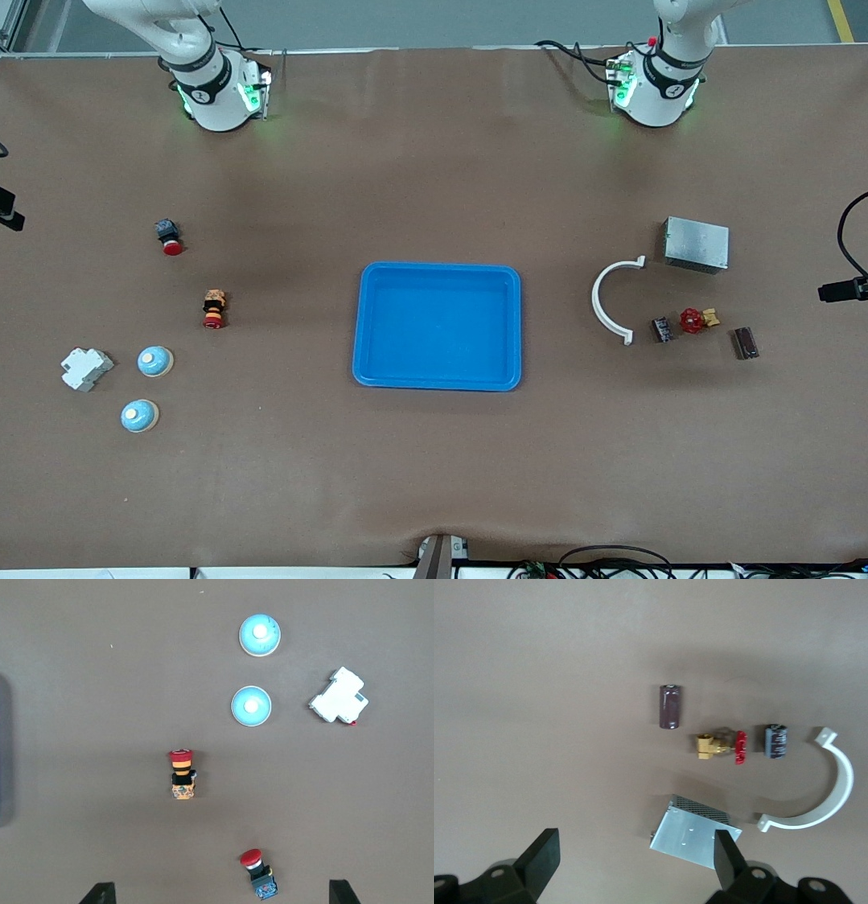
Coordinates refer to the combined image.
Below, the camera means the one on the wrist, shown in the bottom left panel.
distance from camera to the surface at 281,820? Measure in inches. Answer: 23.4
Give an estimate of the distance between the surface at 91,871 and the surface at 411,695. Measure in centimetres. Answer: 61.2
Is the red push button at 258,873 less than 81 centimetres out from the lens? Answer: Yes
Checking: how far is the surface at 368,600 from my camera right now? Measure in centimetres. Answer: 54.7
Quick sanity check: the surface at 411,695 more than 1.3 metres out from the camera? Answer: No
